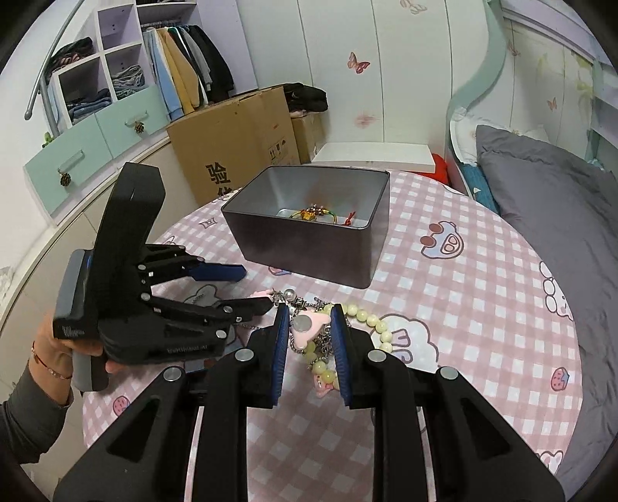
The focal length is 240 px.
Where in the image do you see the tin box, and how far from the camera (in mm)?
(309, 246), 195 mm

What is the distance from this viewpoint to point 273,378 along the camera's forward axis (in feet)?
0.236

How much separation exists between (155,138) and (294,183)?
101.9 cm

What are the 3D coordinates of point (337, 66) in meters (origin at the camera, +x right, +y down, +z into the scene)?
(0.160, -1.013, 1.008)

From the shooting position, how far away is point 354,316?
186 mm

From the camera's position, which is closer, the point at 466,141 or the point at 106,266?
the point at 106,266

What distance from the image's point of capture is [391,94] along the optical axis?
40.86 inches

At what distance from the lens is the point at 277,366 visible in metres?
0.077

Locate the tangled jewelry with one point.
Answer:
[325, 331]

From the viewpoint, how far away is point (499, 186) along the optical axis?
0.634 metres

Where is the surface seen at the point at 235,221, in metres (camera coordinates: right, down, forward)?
(-0.067, -0.028, 0.214)

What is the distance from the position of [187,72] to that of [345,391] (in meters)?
1.340

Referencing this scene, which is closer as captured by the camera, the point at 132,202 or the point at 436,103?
the point at 132,202

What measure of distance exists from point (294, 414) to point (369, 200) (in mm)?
212

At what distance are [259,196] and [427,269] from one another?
196 millimetres

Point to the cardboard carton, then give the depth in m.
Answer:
(235, 142), 0.766 m

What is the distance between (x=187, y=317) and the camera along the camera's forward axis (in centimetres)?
13.6

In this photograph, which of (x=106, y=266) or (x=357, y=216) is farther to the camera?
(x=357, y=216)

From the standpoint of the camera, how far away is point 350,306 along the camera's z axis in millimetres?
182

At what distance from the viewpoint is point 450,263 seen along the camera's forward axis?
0.203 meters
